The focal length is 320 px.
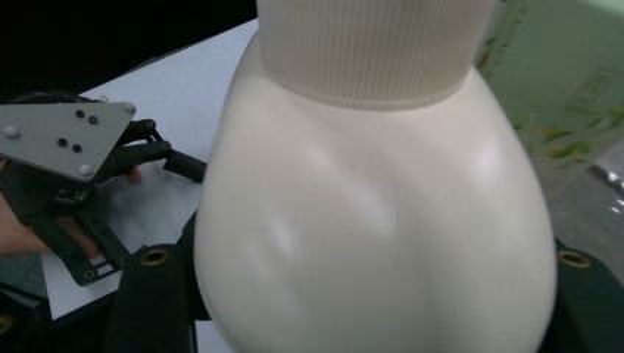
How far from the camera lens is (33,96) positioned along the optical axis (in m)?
0.184

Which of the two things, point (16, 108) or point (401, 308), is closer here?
point (401, 308)

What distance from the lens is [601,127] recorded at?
145 millimetres

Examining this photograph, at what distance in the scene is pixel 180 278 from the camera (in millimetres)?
69

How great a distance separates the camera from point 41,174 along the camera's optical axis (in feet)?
0.661

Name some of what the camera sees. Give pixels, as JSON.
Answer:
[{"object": "cream bottle", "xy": [368, 205]}]

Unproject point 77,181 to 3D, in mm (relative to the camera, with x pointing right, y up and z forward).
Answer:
(-158, -4, 214)

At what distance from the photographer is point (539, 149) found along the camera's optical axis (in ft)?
0.542

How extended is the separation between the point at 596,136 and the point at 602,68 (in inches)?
1.59

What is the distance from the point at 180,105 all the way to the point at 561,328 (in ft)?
1.238

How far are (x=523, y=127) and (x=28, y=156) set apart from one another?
26.1 centimetres

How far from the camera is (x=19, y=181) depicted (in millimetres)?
194

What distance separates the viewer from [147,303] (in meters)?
0.063

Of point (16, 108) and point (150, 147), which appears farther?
point (150, 147)

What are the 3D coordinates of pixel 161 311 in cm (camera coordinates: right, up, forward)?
(-2.9, -2.6, 6.1)

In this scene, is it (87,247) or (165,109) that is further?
(165,109)

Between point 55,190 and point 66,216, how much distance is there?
0.020m

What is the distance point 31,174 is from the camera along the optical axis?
197mm
